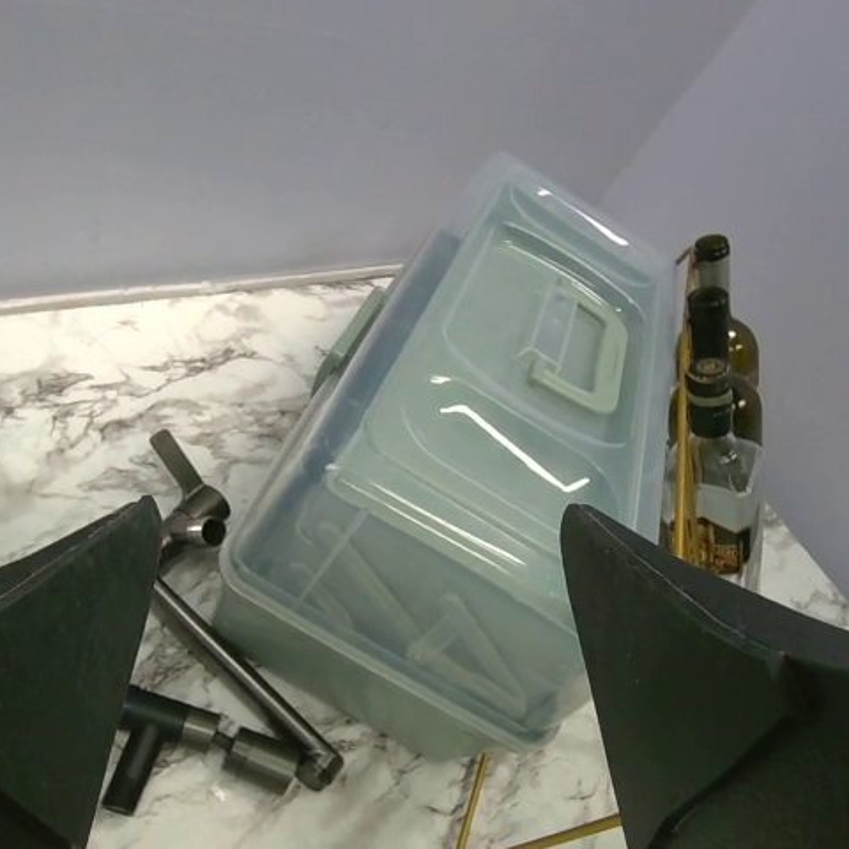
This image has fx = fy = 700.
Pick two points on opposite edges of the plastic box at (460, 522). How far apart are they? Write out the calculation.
True span ≈ 42.5 cm
Edges: (354, 715), (621, 230)
Span in the image = √((621 - 354)² + (715 - 230)²) = 554 px
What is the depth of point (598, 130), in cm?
80.7
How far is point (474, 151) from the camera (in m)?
0.718
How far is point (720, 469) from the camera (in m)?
0.491
